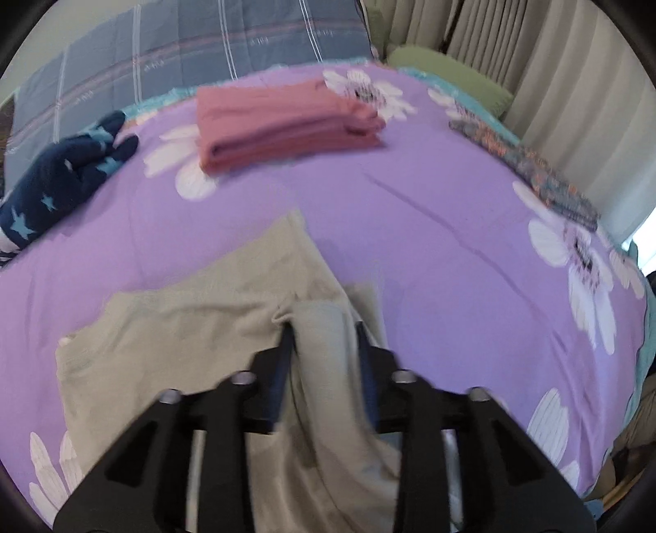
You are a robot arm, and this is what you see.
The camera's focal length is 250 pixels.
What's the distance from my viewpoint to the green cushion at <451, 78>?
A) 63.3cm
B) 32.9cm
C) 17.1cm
A
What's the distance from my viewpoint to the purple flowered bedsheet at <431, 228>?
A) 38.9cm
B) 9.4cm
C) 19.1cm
C
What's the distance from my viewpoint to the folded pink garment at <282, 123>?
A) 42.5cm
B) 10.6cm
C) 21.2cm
C
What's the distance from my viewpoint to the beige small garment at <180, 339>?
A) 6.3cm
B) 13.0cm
B
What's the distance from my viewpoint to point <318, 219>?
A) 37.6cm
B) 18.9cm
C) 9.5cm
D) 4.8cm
B
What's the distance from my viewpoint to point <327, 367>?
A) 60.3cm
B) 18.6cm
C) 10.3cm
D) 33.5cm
C
